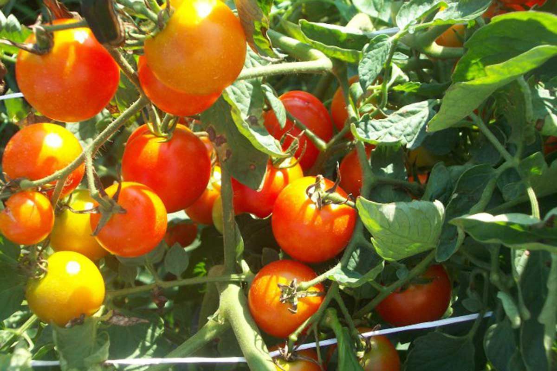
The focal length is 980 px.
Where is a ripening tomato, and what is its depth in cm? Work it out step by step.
Location: (68, 75)
Opposite edges: (16, 79), (119, 72)
Apparent size = √((119 - 16)² + (79 - 72)²) = 103 px
True size ≈ 5.9 cm
Depth = focal length × true size / apparent size = 980 × 5.9 / 103 = 56.1 cm
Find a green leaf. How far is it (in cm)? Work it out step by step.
Location: (403, 226)
Opposite edges: (364, 223), (440, 229)
Apparent size = √((440 - 364)² + (229 - 223)²) = 76 px
True size ≈ 4.7 cm
Depth = focal length × true size / apparent size = 980 × 4.7 / 76 = 60.6 cm
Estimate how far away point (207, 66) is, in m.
0.534
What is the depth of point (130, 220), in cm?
61.1
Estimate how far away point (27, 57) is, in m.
0.564
